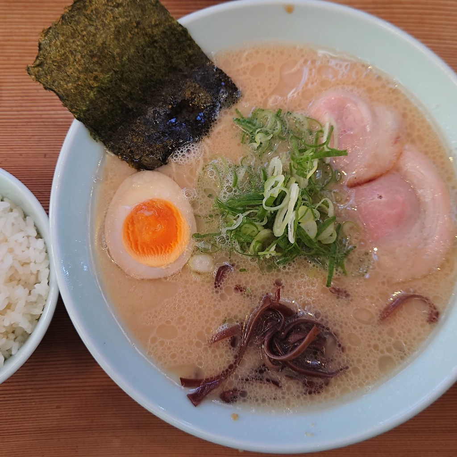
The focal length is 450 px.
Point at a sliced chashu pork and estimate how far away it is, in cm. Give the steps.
Location: (406, 217)
Edge pixels: (405, 148), (412, 278)
Size in the image = √((412 - 405)² + (278 - 148)²) = 130 px
True size ≈ 6.3 cm
Distance from the camera = focal length · true size / size in the image = 450 · 6.3 / 130 = 21.8 cm
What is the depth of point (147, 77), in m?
0.217
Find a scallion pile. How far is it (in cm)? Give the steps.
Location: (279, 193)
Edge pixels: (272, 111), (283, 264)
Size in the image = √((283 - 272)² + (264 - 111)²) = 153 px
True size ≈ 7.4 cm
Distance from the camera = focal length · true size / size in the image = 450 · 7.4 / 153 = 21.8 cm
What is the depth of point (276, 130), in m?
0.229
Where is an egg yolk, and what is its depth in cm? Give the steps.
Location: (155, 233)
Edge pixels: (147, 200), (163, 266)
Size in the image = √((163 - 147)² + (266 - 200)²) = 68 px
True size ≈ 3.3 cm
Distance from the camera = focal length · true size / size in the image = 450 · 3.3 / 68 = 21.8 cm
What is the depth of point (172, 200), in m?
0.223
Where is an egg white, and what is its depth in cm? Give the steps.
Location: (124, 207)
Edge pixels: (138, 278), (149, 171)
Size in the image = √((149 - 138)² + (278 - 171)²) = 108 px
True size ≈ 5.3 cm
Distance from the camera = focal length · true size / size in the image = 450 · 5.3 / 108 = 22.1 cm
